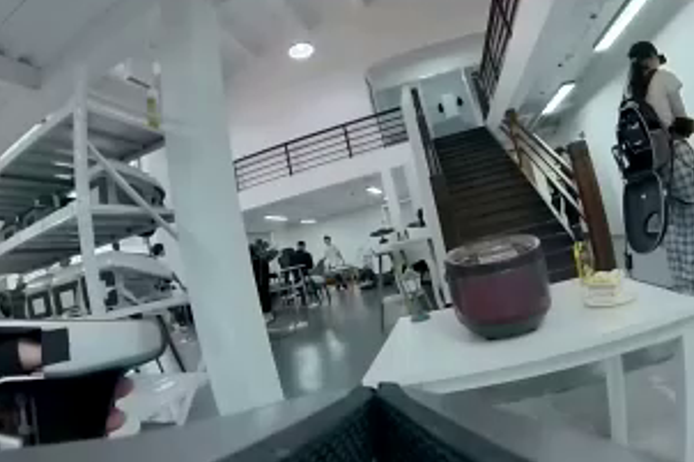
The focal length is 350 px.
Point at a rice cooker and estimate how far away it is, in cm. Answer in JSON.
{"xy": [502, 286], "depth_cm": 74.9}
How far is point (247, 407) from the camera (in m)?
1.419
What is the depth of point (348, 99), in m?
7.946
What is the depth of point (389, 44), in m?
7.662
